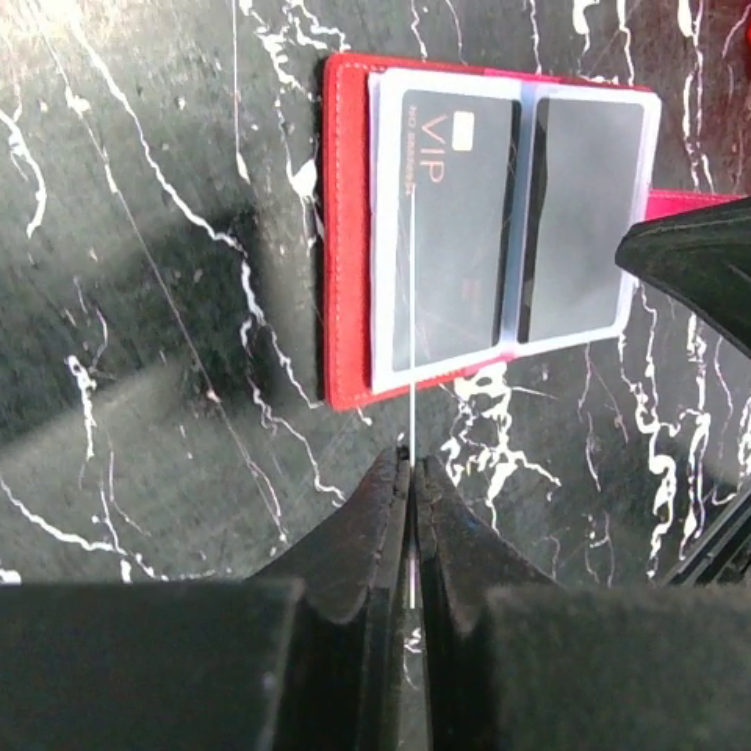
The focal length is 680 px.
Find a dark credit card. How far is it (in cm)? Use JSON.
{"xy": [459, 129], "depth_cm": 20.6}
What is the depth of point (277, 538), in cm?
22.3
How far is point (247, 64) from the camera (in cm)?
16.9
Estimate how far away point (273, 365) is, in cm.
20.1
